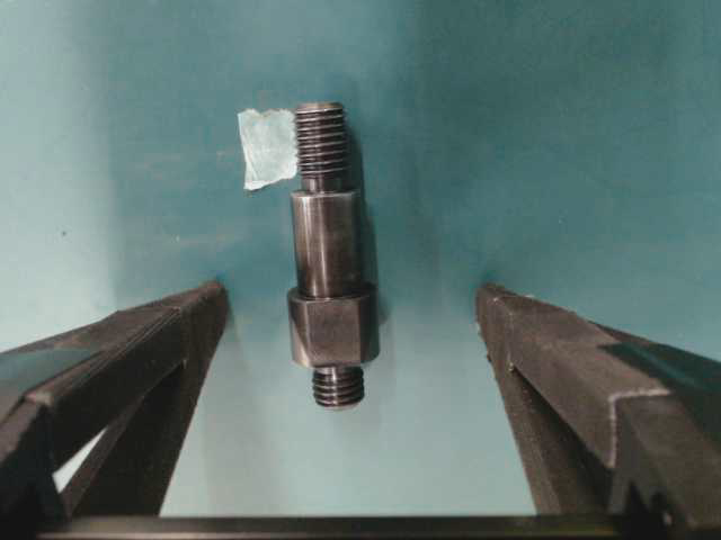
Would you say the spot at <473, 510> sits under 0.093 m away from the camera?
No.
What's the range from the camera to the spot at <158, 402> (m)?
0.135
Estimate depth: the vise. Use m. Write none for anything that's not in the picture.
none
